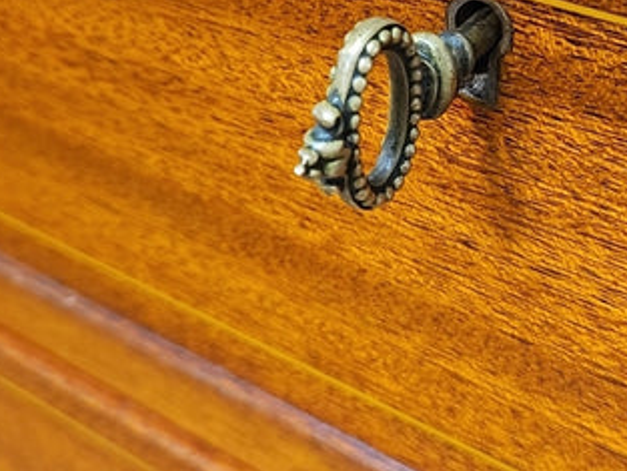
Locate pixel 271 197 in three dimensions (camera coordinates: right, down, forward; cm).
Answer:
(-1, -1, 32)

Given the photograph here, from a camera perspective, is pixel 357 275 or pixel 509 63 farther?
pixel 357 275

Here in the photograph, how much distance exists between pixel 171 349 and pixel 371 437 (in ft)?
0.25

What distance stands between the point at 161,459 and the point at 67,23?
0.53 feet

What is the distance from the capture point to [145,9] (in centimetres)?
32

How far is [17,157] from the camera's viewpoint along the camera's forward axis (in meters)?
0.39

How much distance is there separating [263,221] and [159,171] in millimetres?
38

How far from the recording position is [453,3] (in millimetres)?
254

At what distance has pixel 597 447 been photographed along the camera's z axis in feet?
0.97

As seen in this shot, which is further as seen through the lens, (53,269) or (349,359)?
(53,269)

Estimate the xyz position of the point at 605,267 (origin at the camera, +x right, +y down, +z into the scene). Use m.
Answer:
(0.06, 0.01, 0.27)

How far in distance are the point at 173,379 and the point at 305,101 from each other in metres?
0.13

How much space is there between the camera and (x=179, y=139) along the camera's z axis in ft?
1.10

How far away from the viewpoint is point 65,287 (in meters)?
0.42

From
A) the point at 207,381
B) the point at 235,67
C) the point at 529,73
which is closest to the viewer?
the point at 529,73

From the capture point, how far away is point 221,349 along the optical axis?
378 mm

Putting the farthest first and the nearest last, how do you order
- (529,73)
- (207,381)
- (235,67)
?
(207,381), (235,67), (529,73)

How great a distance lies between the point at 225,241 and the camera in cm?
35

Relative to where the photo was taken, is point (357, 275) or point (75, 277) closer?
point (357, 275)

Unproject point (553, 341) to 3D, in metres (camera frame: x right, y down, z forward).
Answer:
(0.06, 0.02, 0.29)

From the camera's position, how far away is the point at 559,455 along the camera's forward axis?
0.31 metres

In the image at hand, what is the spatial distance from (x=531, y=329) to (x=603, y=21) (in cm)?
8

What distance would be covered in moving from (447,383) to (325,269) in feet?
0.14
